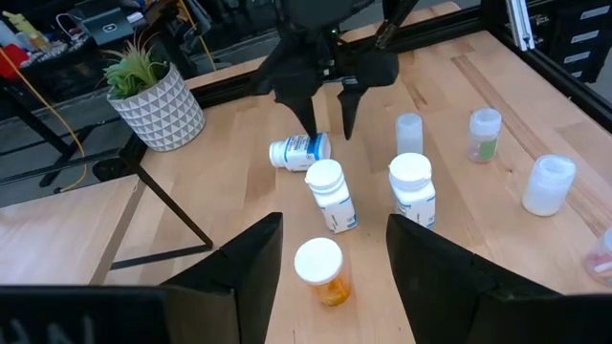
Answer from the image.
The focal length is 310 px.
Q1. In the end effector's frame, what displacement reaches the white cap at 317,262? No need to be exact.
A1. 0.00 meters to the left, 0.12 meters down and 0.14 meters forward

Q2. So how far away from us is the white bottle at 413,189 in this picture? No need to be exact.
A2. 0.30 meters

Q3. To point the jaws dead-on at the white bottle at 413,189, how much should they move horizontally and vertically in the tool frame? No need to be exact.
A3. 0.09 meters to the right and 0.06 meters down

